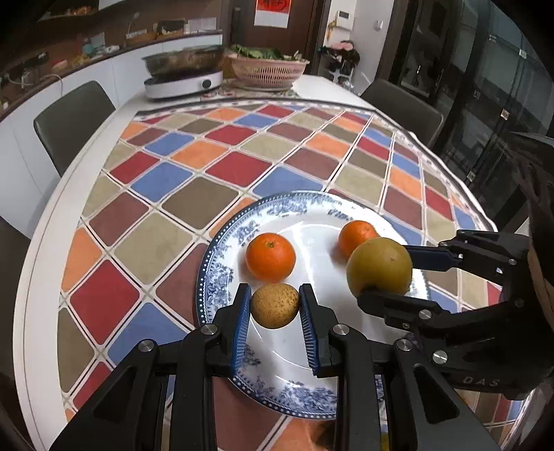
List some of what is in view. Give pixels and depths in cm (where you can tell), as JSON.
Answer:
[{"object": "steel pan", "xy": [186, 61]}, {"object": "small brown speckled fruit", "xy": [275, 306], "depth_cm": 10.0}, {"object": "tablecloth", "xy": [224, 156], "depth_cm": 28.6}, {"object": "large yellow-green fruit", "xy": [379, 266], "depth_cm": 11.9}, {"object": "blue-and-white plate", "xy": [222, 263], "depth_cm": 17.3}]

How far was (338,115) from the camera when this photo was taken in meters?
0.46

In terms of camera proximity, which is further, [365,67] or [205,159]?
[365,67]

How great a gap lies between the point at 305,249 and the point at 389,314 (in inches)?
4.32

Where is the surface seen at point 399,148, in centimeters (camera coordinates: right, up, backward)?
(28.5, 19.9, -39.7)

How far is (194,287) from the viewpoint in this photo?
16.9cm

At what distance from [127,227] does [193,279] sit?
0.11 meters

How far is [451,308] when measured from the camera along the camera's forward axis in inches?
6.82

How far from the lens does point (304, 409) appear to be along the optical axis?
10.8 cm

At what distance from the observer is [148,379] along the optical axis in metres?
0.05

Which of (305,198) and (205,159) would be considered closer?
(305,198)

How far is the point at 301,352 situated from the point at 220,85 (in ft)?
2.40

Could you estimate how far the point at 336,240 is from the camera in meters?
0.21

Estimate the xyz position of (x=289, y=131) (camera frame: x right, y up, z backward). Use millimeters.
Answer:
(27, 190, -356)

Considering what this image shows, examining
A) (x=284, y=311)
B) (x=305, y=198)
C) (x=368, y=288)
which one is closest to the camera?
(x=284, y=311)

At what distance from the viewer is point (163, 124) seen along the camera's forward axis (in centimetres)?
35.1

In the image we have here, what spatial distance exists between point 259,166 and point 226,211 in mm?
92

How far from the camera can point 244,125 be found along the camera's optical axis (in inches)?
13.98
